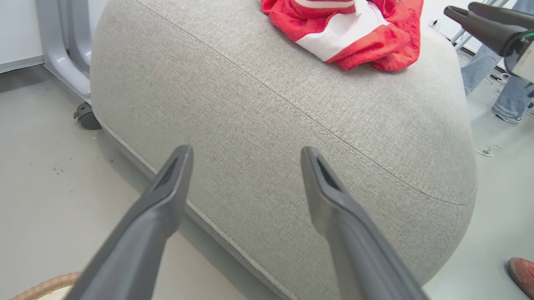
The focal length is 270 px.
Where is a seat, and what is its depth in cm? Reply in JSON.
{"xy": [273, 88], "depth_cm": 28.9}
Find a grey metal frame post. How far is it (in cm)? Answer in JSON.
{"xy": [63, 34], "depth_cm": 59.8}
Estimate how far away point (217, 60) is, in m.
0.307
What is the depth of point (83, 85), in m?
0.577
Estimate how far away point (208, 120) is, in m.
0.311
